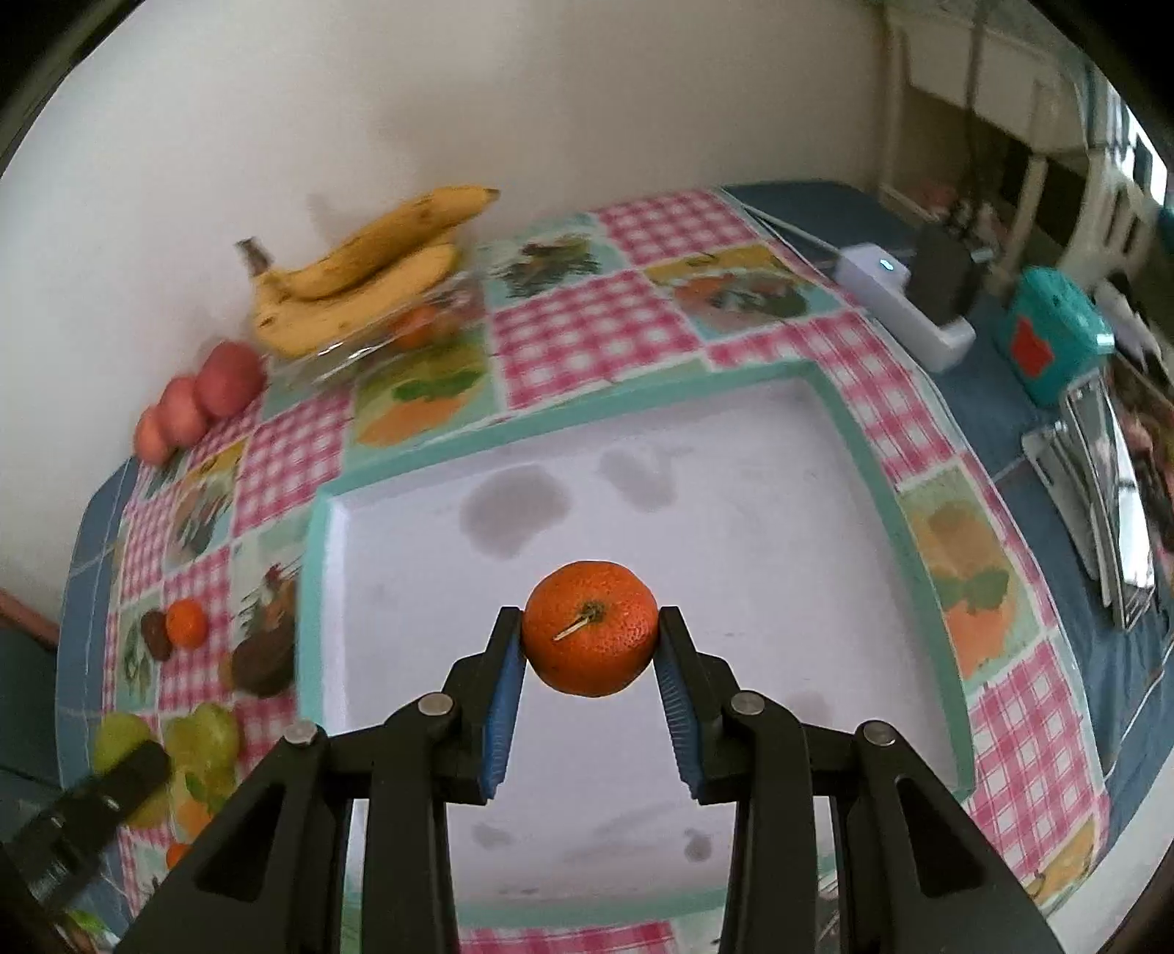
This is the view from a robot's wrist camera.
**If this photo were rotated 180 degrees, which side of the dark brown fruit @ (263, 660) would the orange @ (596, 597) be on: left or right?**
left

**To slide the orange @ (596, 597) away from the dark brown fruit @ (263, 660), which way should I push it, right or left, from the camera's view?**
right

